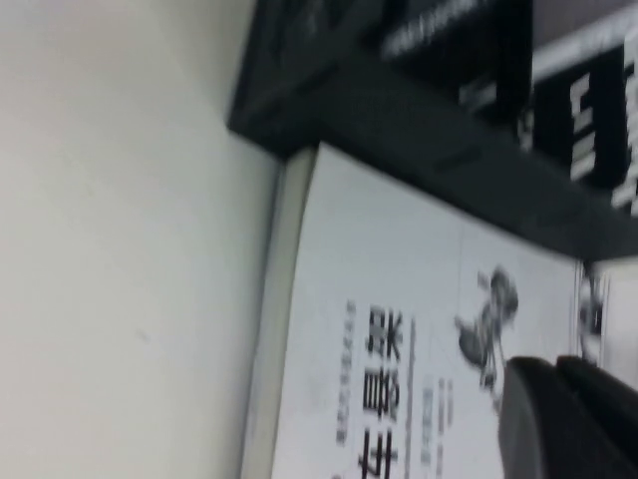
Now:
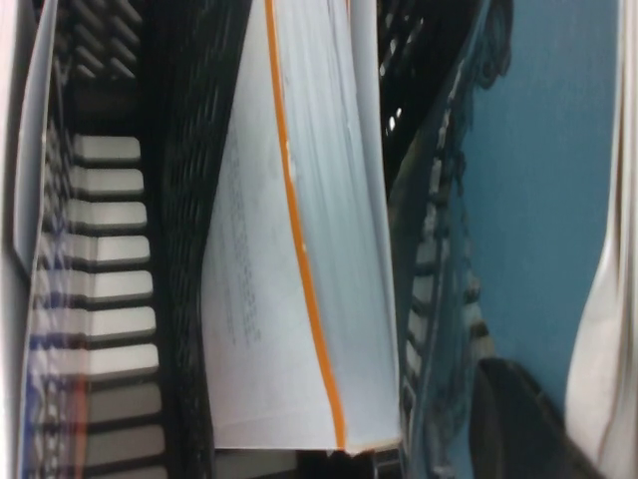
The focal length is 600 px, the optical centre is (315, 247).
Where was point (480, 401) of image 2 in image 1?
on the gripper
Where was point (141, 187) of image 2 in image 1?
out of view
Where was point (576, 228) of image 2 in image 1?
out of view
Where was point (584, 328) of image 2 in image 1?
out of view
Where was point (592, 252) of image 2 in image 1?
out of view
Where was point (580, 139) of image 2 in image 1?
out of view
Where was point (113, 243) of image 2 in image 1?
out of view
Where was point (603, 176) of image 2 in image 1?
out of view
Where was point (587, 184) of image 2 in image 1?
out of view
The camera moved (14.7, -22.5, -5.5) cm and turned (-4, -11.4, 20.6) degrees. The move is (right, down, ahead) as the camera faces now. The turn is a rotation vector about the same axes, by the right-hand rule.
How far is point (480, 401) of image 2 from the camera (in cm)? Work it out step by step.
Match in image 1: it moves with the camera, so can't triangulate
Depth ≈ 10.5 cm
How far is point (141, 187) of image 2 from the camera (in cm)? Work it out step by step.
Match in image 1: out of view, so can't triangulate
Depth ≈ 38.2 cm
